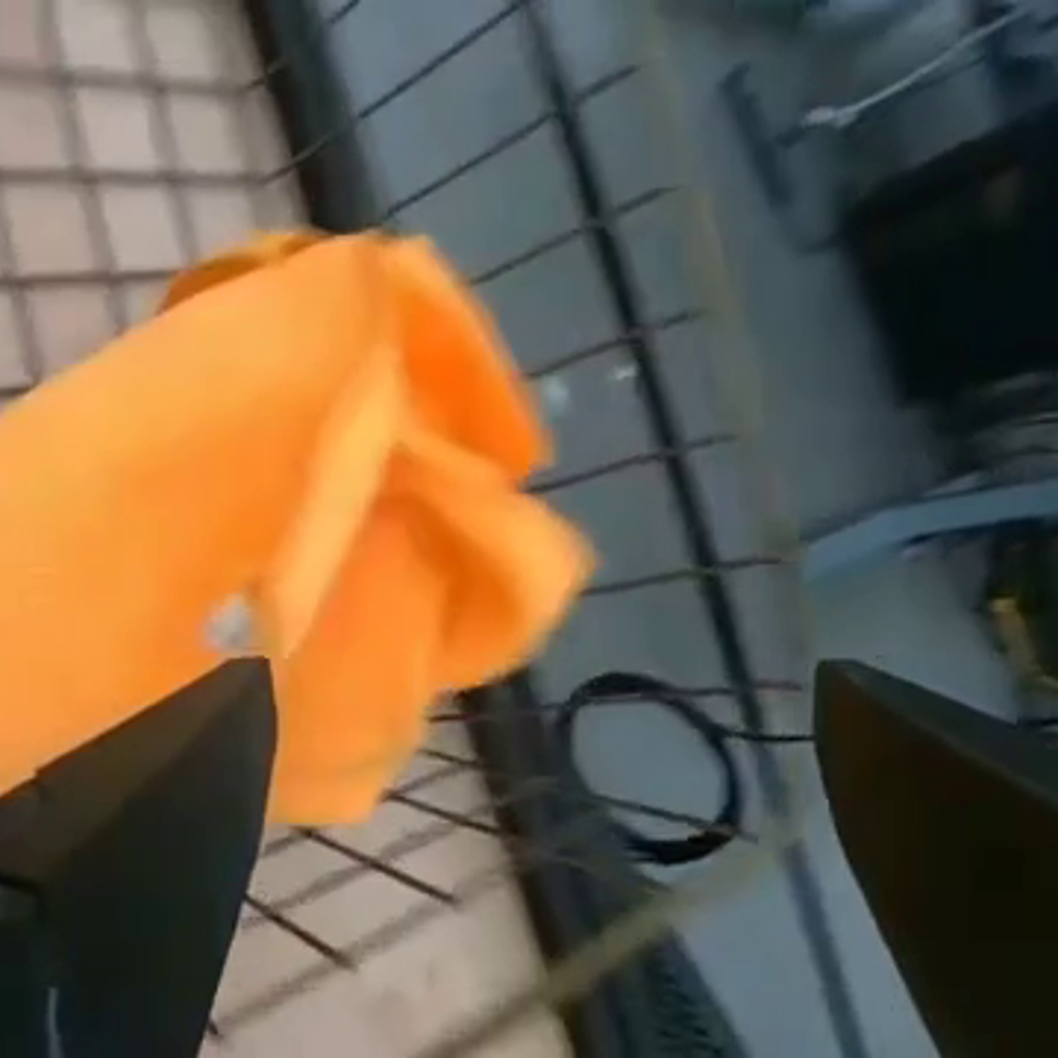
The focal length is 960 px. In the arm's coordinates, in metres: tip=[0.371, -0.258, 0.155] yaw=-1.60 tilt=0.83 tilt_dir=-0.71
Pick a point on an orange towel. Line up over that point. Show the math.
Orange towel: pixel (260, 471)
Spot straight below the gripper: (138, 739)
Gap right in the picture ~ -0.006 m (measured parallel to the ground, though from here the point appears right of the landing spot)
Gap up in the picture ~ 0.046 m
Picture right, in the arm's axes = (cos(yaw), sin(yaw)) = (cos(-1.60), sin(-1.60)) = (-0.029, -1.000)
Picture up, in the arm's axes = (-sin(yaw), cos(yaw)) = (1.000, -0.029)
Move = gap right * picture right + gap up * picture up = -0.006 * (-0.029, -1.000) + 0.046 * (1.000, -0.029) = (0.046, 0.005) m
Target = tip + move = (0.371, -0.258) + (0.046, 0.005) = (0.417, -0.253) m
Length of the move = sqrt(0.046**2 + 0.005**2) = 0.046 m
Lined up to begin with (within 0.02 m)? 0.046 >= 0.02, so no
